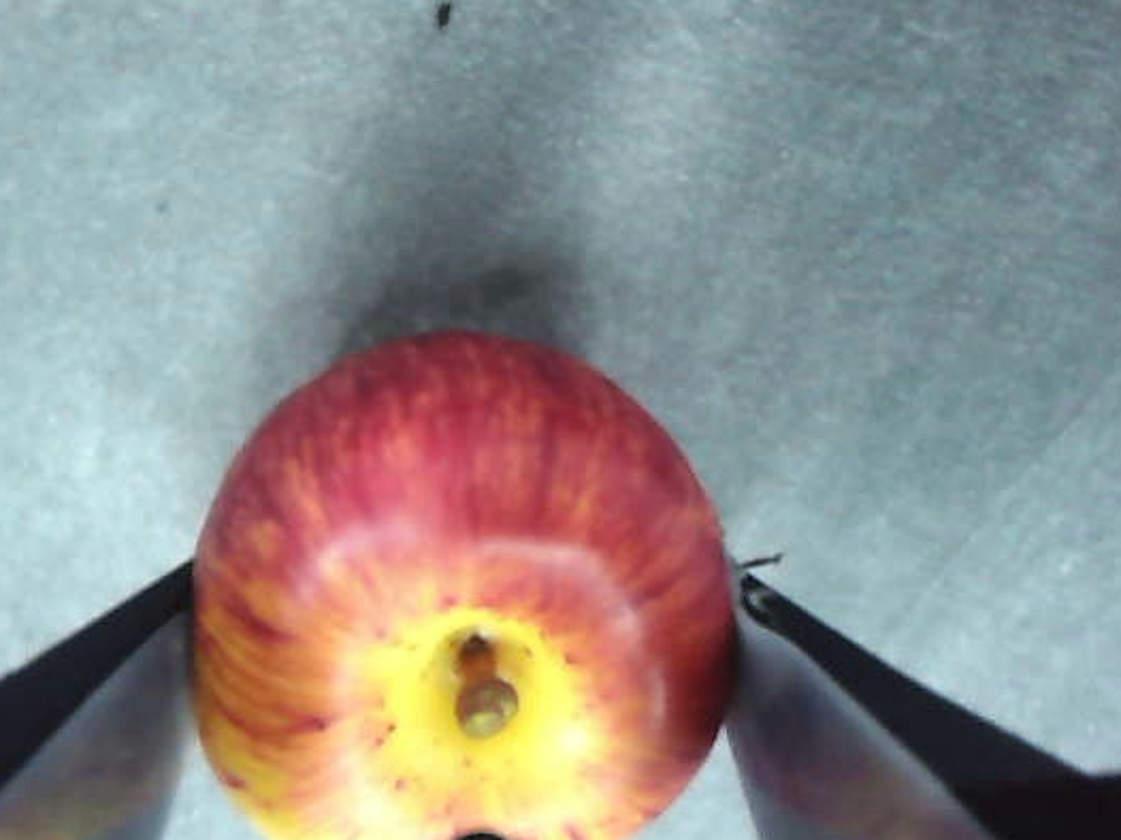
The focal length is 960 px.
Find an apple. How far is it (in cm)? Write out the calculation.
Location: (465, 608)
Endpoints: (195, 643), (727, 570)
Size in the image = sqrt((727 - 195)^2 + (643 - 570)^2) = 537 px
Physical size ≈ 6.3 cm
Distance = focal length * physical size / size in the image = 960 * 6.3 / 537 = 11.3 cm
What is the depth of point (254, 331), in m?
0.163
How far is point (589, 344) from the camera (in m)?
0.165
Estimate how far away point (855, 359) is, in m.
0.167
